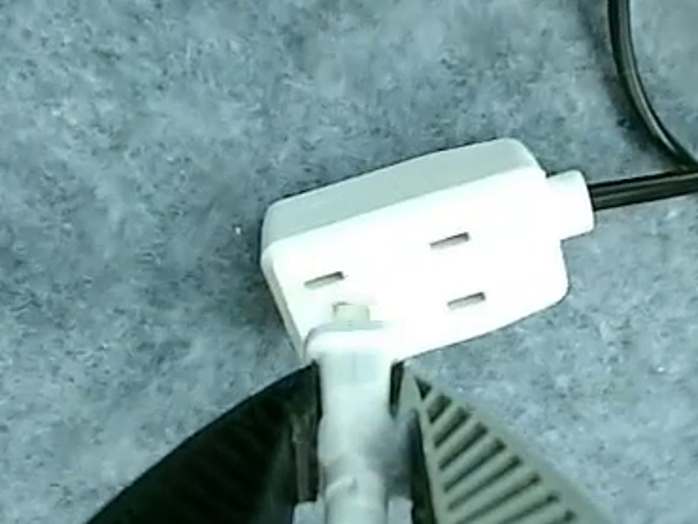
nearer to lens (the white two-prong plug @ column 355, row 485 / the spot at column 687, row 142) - The white two-prong plug @ column 355, row 485
